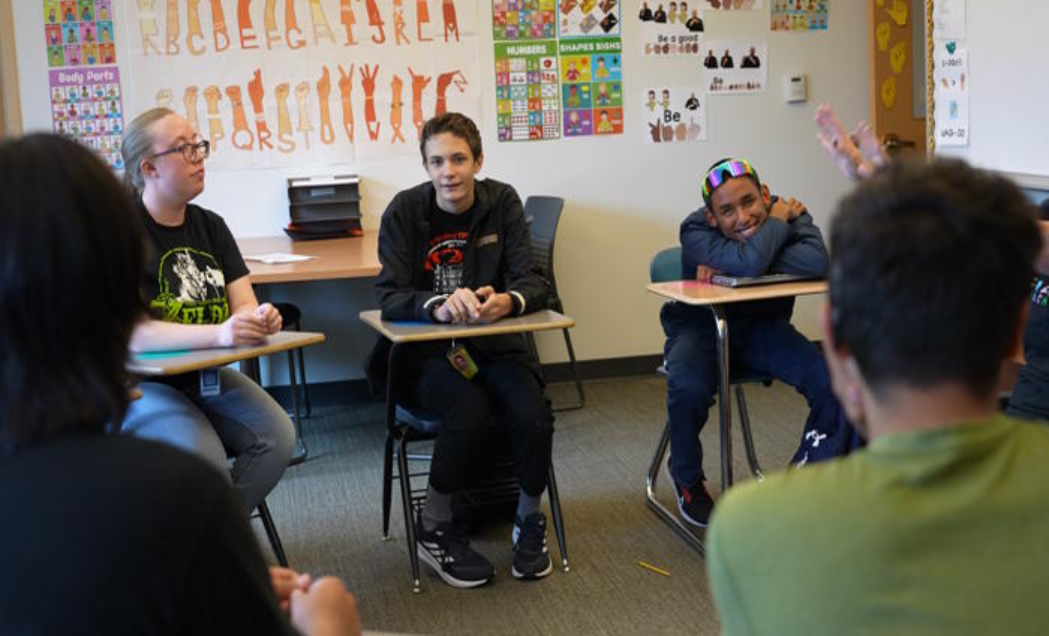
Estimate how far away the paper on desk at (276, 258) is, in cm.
460.2
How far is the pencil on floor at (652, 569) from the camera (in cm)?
322.6
